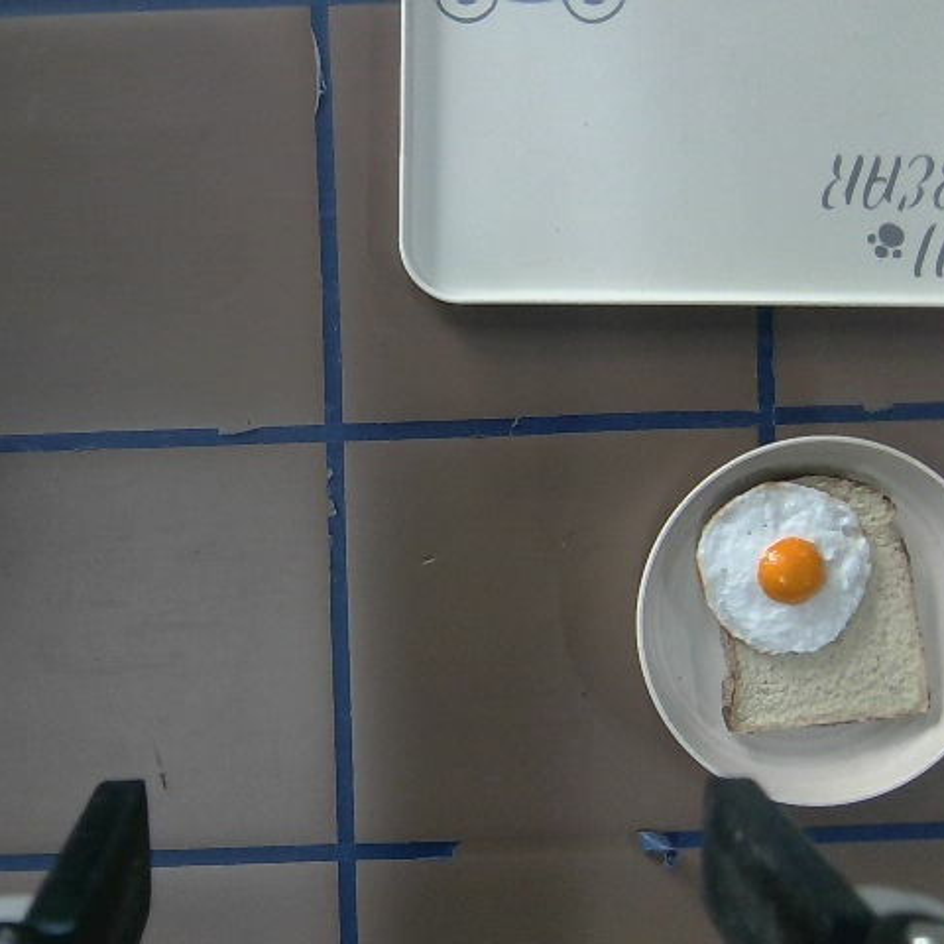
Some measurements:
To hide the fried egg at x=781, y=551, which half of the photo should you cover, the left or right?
right

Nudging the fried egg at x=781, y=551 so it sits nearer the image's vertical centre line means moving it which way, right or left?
left

